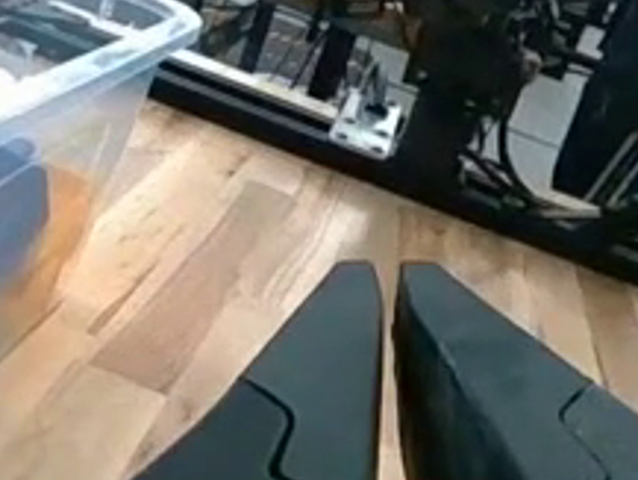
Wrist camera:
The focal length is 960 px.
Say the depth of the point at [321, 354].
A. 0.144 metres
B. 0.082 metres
B
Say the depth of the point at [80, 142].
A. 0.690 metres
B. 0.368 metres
B
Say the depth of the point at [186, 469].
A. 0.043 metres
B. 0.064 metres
B
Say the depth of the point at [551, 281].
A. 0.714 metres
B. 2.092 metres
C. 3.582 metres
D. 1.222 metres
A
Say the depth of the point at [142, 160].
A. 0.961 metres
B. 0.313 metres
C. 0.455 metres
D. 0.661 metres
D
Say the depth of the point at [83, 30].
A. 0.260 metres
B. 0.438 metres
B
